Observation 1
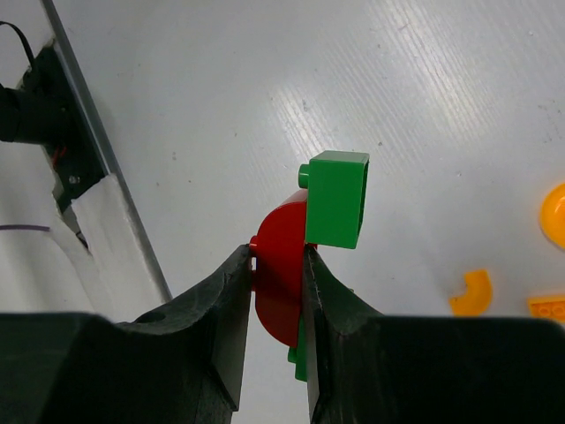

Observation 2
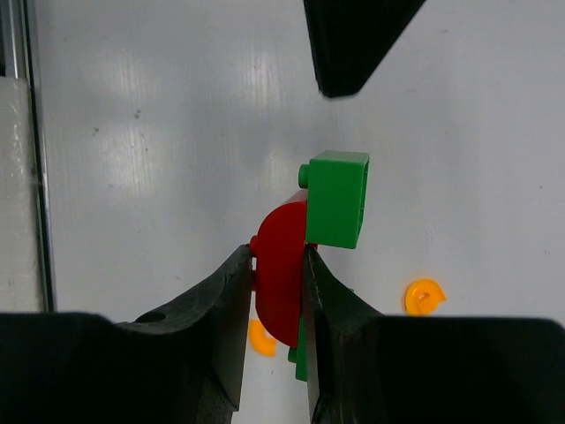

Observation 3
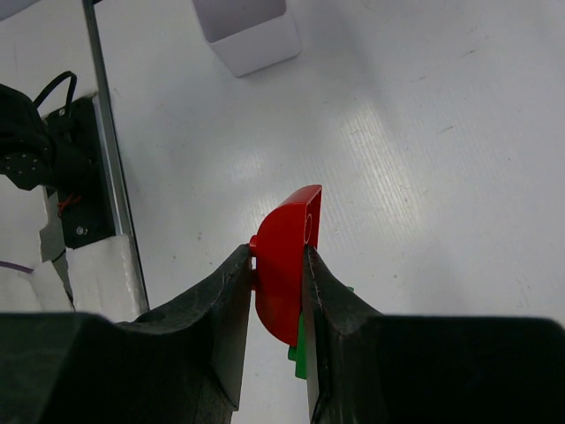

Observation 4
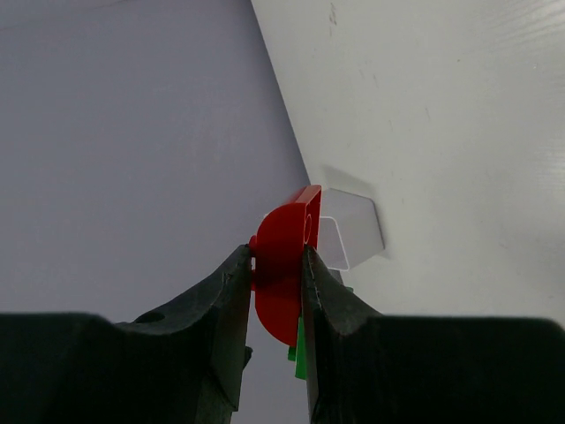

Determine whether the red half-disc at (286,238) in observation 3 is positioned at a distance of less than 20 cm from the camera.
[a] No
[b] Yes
b
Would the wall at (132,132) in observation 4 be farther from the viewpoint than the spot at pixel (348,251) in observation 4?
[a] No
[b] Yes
b
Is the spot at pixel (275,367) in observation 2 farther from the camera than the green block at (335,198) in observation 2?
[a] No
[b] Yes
b
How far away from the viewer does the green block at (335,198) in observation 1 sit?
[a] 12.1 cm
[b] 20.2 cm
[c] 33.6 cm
a
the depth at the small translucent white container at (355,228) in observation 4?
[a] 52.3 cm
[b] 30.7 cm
a
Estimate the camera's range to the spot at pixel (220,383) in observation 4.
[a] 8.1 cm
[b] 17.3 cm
a
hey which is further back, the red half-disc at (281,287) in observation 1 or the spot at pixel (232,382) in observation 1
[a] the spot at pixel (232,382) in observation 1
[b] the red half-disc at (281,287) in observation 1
b
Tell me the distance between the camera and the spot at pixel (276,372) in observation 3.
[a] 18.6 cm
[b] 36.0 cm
b
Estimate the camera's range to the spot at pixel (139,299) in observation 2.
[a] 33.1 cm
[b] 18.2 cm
a
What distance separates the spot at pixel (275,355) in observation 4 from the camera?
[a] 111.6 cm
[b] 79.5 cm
b
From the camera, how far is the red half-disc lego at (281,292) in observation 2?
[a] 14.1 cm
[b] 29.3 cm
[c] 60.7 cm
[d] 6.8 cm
a
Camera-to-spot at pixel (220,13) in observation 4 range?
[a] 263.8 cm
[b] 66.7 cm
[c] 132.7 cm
b
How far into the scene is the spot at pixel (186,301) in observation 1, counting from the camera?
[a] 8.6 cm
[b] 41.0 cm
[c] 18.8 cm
a
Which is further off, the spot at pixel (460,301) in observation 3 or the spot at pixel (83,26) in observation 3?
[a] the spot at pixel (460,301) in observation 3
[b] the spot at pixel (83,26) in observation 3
b
